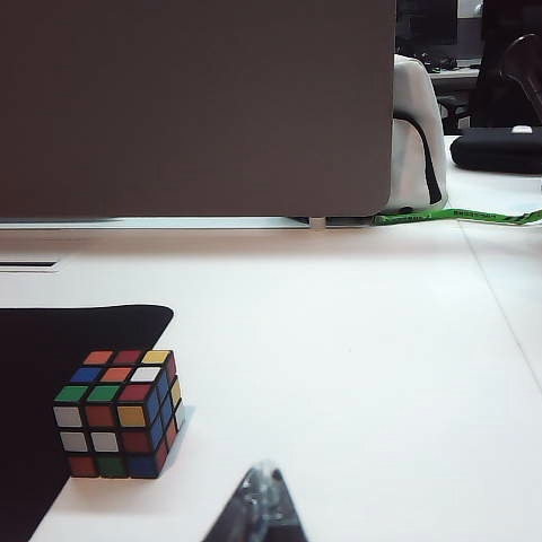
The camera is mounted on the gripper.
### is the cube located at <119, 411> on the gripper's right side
no

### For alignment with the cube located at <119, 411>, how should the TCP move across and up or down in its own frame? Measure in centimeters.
10.8 centimeters left / 14.7 centimeters down

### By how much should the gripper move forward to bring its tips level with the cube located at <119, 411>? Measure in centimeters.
15.0 centimeters

